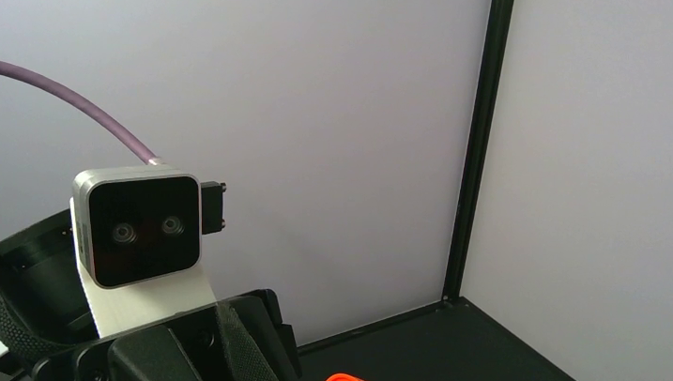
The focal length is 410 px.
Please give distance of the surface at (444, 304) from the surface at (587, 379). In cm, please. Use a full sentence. Going straight from the surface at (444, 304) to the surface at (587, 379) covers 30 cm.
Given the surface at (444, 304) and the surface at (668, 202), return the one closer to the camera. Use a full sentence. Between the surface at (444, 304) and the surface at (668, 202), the one closer to the camera is the surface at (668, 202).
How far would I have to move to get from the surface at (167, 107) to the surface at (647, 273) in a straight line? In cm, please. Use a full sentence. Taking depth into account, the surface at (167, 107) and the surface at (647, 273) are 73 cm apart.
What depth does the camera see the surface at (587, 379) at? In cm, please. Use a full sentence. Seen from the camera, the surface at (587, 379) lies at a depth of 69 cm.
